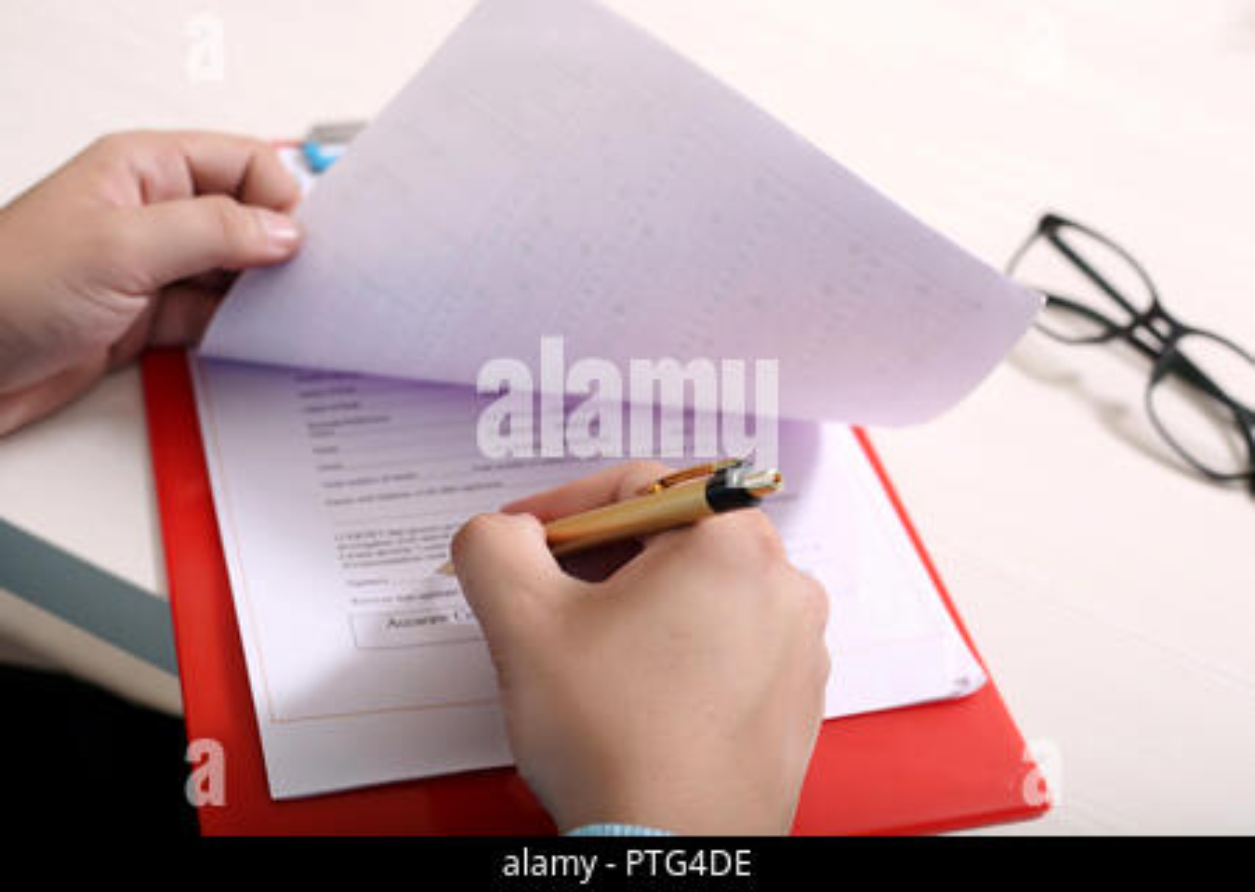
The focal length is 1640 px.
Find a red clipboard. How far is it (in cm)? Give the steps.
Location: (838, 779)
Edges: (177, 628), (1047, 804)
Size in pixels = sqrt((1047 - 177)^2 + (804 - 628)^2) = 888 px
Actual size ≈ 24.7 cm
Distance = focal length * actual size / size in pixels = 1640 * 24.7 / 888 = 45.6 cm
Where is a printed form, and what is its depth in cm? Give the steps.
Location: (416, 634)
Edges: (227, 556), (941, 606)
Size in pixels = sqrt((941 - 227)^2 + (606 - 556)^2) = 716 px
Actual size ≈ 21.0 cm
Distance = focal length * actual size / size in pixels = 1640 * 21.0 / 716 = 48.1 cm
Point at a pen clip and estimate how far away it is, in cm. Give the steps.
Location: (690, 475)
Edges: (640, 491), (740, 458)
Size in pixels = sqrt((740 - 640)^2 + (491 - 458)^2) = 105 px
Actual size ≈ 2.8 cm
Distance = focal length * actual size / size in pixels = 1640 * 2.8 / 105 = 43.7 cm
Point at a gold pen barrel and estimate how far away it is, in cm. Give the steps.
Location: (628, 519)
Edges: (548, 539), (706, 500)
Size in pixels = sqrt((706 - 548)^2 + (539 - 500)^2) = 163 px
Actual size ≈ 4.3 cm
Distance = focal length * actual size / size in pixels = 1640 * 4.3 / 163 = 43.3 cm
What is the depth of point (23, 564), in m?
0.48
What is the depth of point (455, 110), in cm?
47.4
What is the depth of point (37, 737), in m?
0.60
